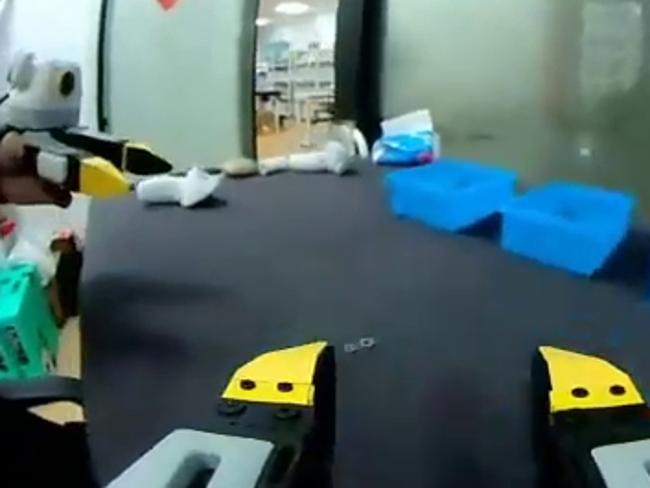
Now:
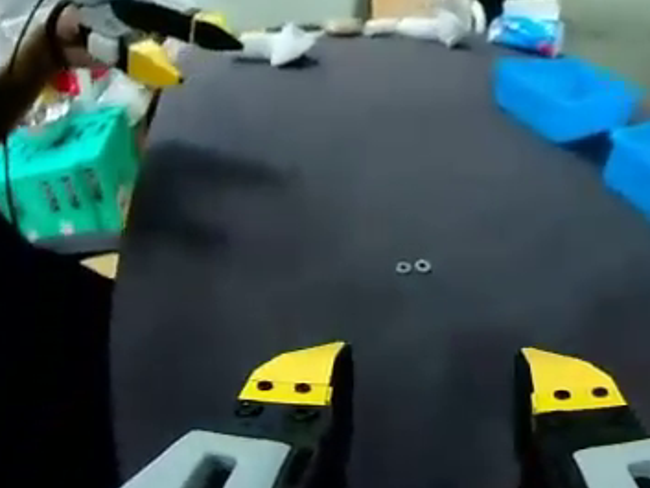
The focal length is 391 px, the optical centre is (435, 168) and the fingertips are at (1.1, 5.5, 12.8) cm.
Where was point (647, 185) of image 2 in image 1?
[543, 238]
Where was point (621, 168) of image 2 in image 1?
[516, 233]
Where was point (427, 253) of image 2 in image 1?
[369, 331]
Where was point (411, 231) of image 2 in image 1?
[351, 313]
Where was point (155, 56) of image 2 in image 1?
[107, 168]
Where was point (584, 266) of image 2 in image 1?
[508, 313]
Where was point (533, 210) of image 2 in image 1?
[449, 284]
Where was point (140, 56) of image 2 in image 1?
[93, 168]
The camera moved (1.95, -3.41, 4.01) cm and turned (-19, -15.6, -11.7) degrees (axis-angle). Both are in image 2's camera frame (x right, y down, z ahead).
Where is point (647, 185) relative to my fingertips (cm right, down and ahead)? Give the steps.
Same point in image 1: (543, 238)
Lens distortion: too large to triangulate
Estimated depth ≈ 31.2 cm
Right of the camera ≈ 18.8 cm
Down from the camera ≈ 1.5 cm
From the fingertips = (right, down, depth) − fingertips = (18.8, 1.5, 31.2) − (1.1, 5.5, 12.8) = (17.7, -4.0, 18.4) cm
Between the fingers? no
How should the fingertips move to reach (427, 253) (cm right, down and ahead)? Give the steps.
Same point in image 1: (369, 331)
Lens distortion: too large to triangulate
Estimated depth ≈ 25.3 cm
Right of the camera = (x − centre x) × depth / focal length = (427 − 435) × 25.3 / 391 = -0.5 cm
Down from the camera = (y − centre y) × depth / focal length = (253 − 168) × 25.3 / 391 = 5.5 cm
From the fingertips = (right, down, depth) − fingertips = (-0.5, 5.5, 25.3) − (1.1, 5.5, 12.8) = (-1.6, 0.0, 12.5) cm
Between the fingers? no
